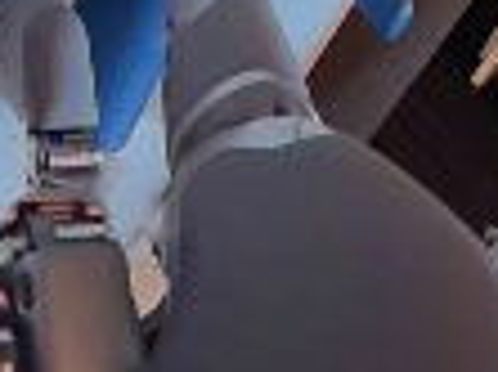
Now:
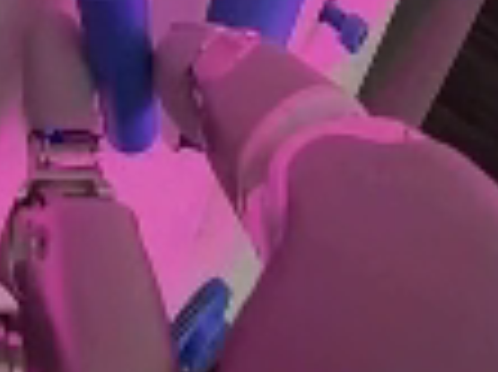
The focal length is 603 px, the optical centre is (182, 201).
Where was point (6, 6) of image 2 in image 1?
out of view
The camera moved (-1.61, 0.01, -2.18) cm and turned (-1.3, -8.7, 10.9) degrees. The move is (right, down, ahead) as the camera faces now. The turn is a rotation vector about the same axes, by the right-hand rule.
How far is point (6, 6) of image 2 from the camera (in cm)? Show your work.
In image 1: out of view, so can't triangulate
Estimated depth ≈ 12.2 cm
